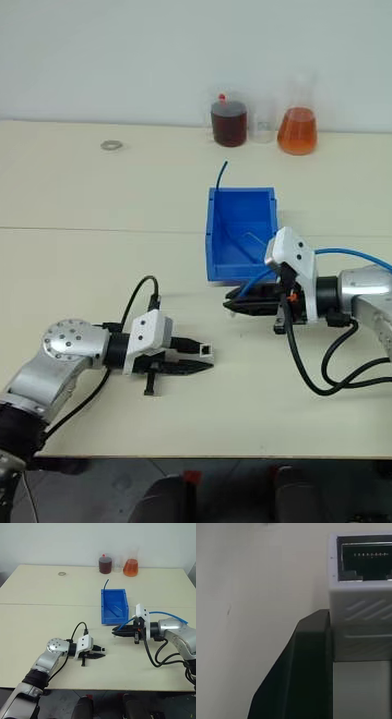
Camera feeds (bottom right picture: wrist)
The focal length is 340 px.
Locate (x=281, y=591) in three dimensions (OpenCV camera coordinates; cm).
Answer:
(-0.4, -1.0, 11.5)

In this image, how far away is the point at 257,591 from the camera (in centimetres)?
11.7

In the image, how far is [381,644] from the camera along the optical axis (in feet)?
0.291

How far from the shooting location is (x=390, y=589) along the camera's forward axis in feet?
0.234

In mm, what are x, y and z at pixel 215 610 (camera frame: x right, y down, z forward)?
(-25, -4, 116)

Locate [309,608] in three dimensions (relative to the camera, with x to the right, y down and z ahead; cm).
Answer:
(0.5, -0.4, 10.9)

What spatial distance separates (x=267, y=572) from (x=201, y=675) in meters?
0.040

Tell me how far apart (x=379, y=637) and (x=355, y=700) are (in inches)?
0.76

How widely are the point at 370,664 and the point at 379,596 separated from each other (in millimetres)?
28

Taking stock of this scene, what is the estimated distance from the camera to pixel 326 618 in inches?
3.39

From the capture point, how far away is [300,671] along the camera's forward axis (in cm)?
7.0

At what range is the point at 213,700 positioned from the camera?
100 mm

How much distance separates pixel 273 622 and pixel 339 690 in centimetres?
3.0

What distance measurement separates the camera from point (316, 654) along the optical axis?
7.3 cm

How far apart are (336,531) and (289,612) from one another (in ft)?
0.127

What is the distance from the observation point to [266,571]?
12.1cm

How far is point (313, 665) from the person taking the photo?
0.232 ft
